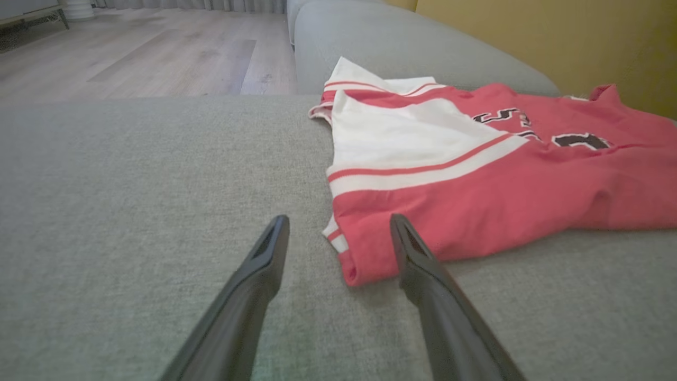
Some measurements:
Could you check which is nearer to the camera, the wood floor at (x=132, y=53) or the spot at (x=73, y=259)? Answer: The spot at (x=73, y=259)
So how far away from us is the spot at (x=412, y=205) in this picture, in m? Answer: Around 0.132 metres
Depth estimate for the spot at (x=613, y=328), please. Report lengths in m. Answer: Around 0.105 metres
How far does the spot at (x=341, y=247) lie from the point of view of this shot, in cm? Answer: Around 11.8 centimetres
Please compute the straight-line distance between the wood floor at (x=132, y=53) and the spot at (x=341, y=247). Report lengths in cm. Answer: Around 202.6 centimetres
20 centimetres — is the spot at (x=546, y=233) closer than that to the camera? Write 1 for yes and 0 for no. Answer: 1
